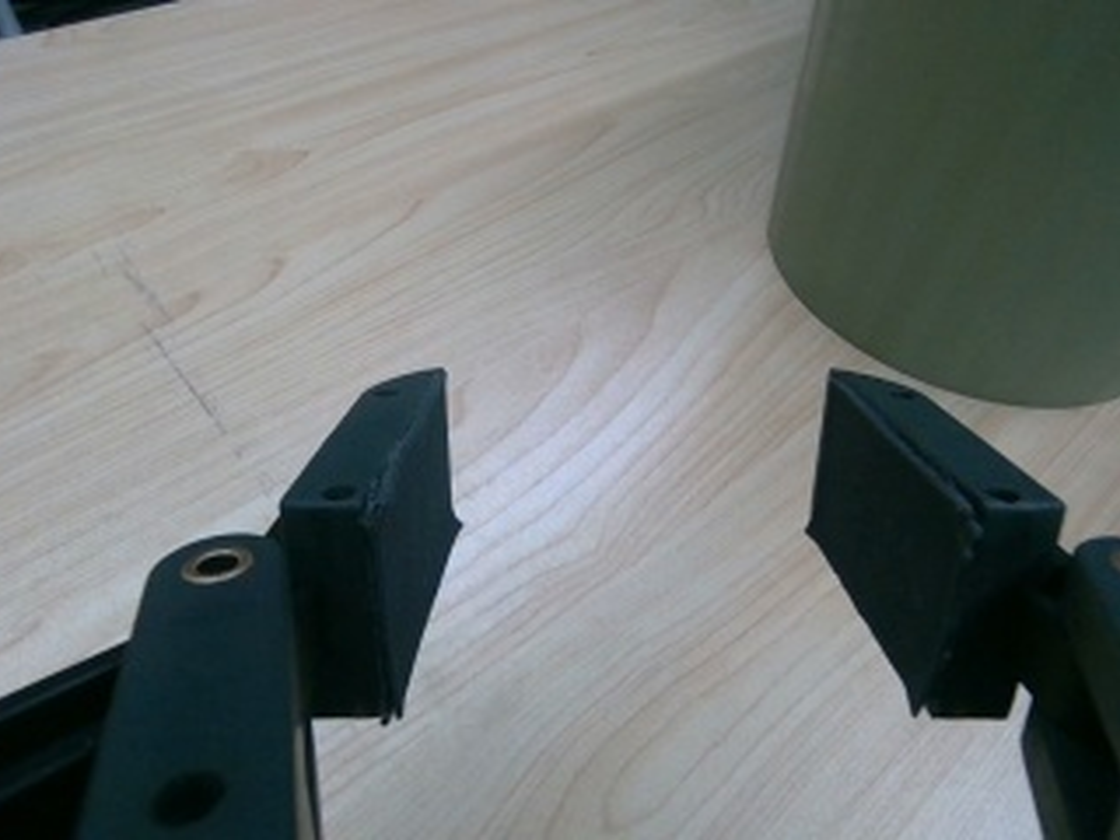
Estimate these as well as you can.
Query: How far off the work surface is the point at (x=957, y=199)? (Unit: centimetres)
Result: 6.9 centimetres
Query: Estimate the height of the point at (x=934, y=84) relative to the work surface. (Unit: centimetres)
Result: 9.6 centimetres
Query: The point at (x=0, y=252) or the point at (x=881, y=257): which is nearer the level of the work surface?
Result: the point at (x=0, y=252)
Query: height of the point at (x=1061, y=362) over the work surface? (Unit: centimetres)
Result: 2.3 centimetres
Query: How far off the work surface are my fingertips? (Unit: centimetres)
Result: 9.9 centimetres
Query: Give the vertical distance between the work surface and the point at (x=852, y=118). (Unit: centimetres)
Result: 7.5 centimetres
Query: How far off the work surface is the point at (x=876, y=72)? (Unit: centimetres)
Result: 9.2 centimetres
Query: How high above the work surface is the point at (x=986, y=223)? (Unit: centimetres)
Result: 6.5 centimetres
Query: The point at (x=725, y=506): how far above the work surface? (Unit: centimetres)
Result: 0.0 centimetres
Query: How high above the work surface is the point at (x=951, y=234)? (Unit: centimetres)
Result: 5.7 centimetres
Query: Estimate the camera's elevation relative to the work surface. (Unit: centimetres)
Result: 19.0 centimetres
